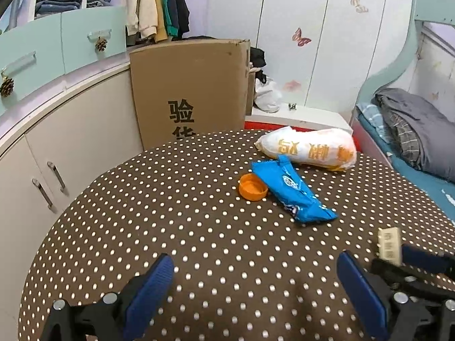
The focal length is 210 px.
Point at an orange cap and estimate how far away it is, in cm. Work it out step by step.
Location: (253, 189)
Opposite edges: (240, 177), (262, 198)
Apparent size = sqrt((262 - 240)^2 + (198 - 177)^2) = 30 px
Actual size: about 3.1 cm
Depth = focal length * actual size / apparent size = 210 * 3.1 / 30 = 21.7 cm
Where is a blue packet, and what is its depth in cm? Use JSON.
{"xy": [279, 176], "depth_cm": 21.9}
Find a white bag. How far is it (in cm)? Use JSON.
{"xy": [268, 97], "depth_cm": 112.2}
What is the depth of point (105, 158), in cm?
60.6
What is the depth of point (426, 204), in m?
0.23
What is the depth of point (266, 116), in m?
1.13
